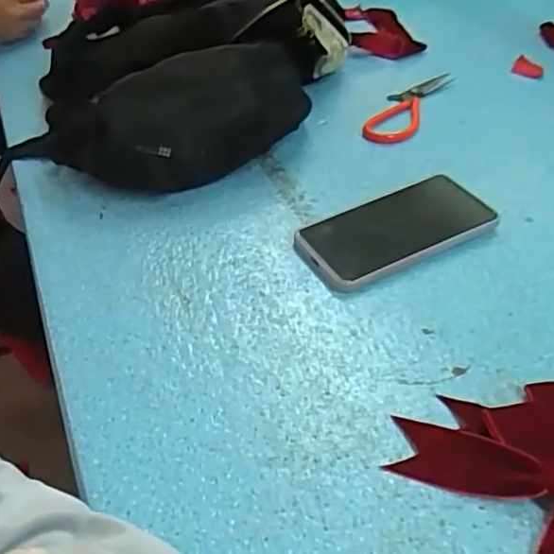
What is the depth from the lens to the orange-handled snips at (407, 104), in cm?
67.6
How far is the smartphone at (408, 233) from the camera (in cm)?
52.8
